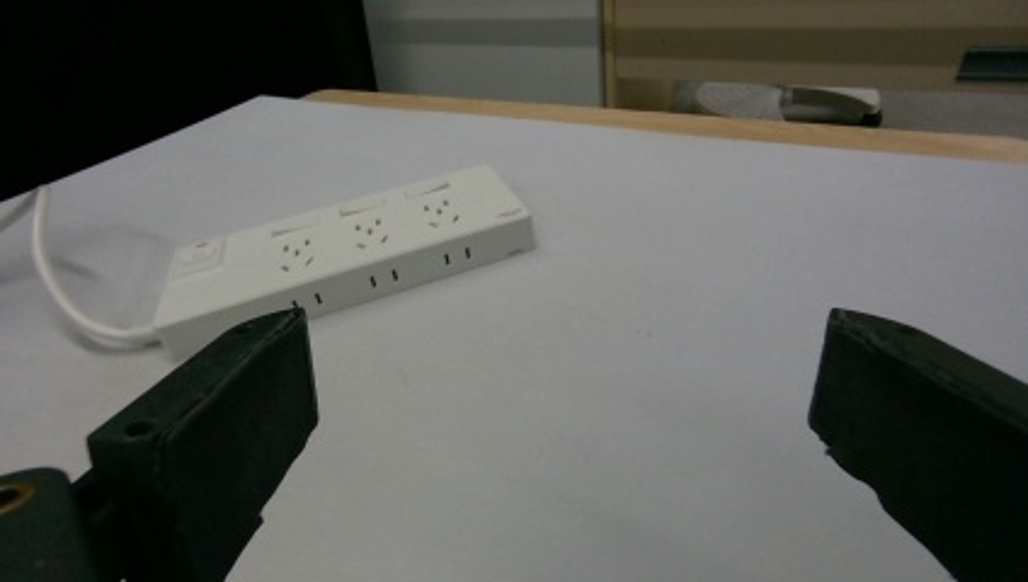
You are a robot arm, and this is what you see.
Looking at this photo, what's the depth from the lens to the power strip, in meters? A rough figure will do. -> 0.30m
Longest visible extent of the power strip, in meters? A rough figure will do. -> 0.21m
